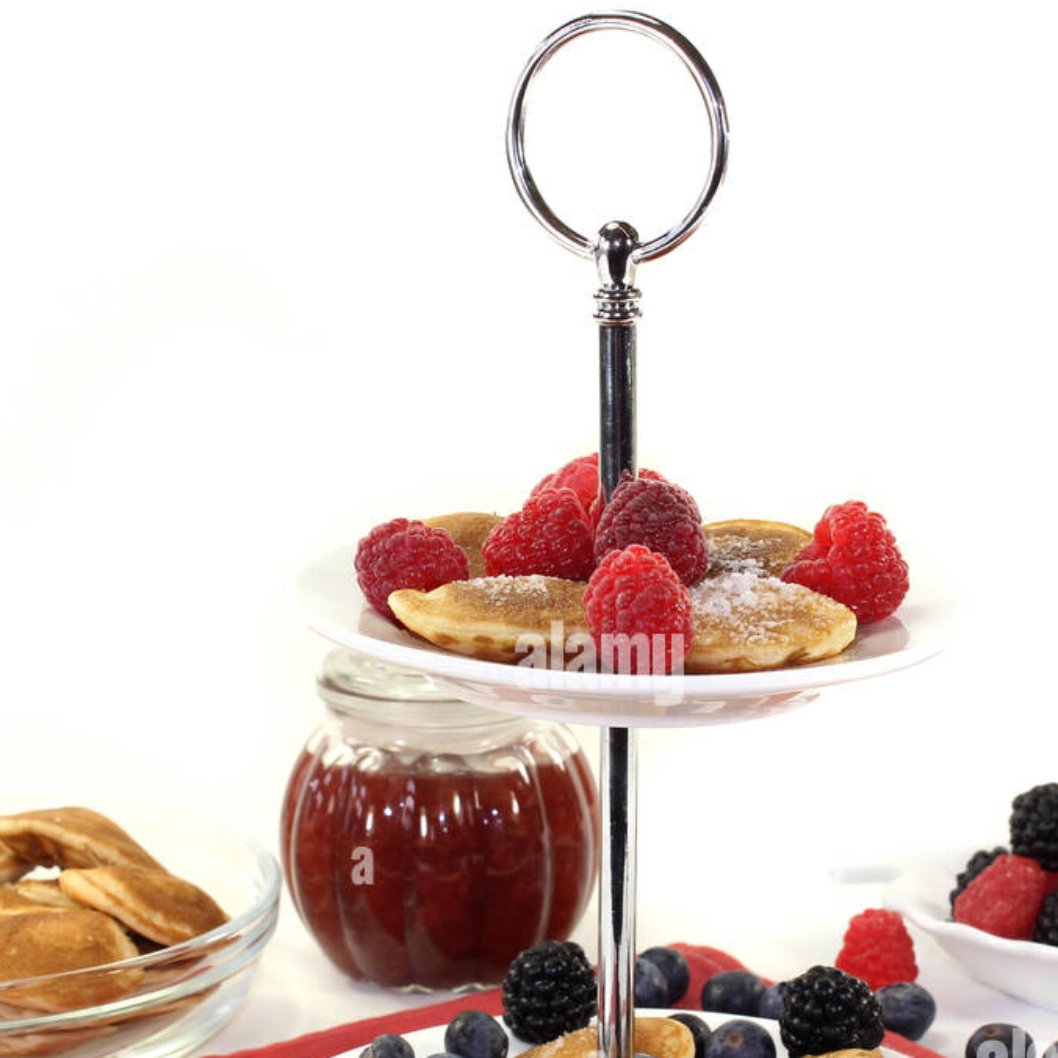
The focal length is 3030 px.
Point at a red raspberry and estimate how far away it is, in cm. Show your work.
Location: (855, 562)
Edges: (816, 529), (902, 604)
Apparent size = sqrt((902 - 816)**2 + (604 - 529)**2) = 114 px
Real size ~ 2.4 cm
Distance from the camera = focal length * real size / apparent size = 3030 * 2.4 / 114 = 63.8 cm
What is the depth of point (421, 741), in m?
0.82
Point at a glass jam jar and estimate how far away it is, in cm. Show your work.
Location: (434, 833)
Edges: (320, 731), (564, 938)
Apparent size = sqrt((564 - 320)**2 + (938 - 731)**2) = 320 px
Real size ~ 8.8 cm
Distance from the camera = focal length * real size / apparent size = 3030 * 8.8 / 320 = 83.3 cm
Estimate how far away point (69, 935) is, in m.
0.76
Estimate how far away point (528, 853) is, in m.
0.83
